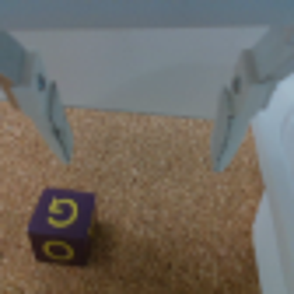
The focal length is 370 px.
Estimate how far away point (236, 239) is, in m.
0.266
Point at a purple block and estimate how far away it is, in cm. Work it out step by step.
Position in the image: (61, 225)
Endpoints: (57, 259), (65, 189)
Apparent span = √((65 - 57)² + (259 - 189)²) = 70 px
Real span ≈ 4.3 cm
Depth = focal length · real span / apparent span = 370 · 4.3 / 70 = 22.7 cm
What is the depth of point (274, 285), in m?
0.215
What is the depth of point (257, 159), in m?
0.323
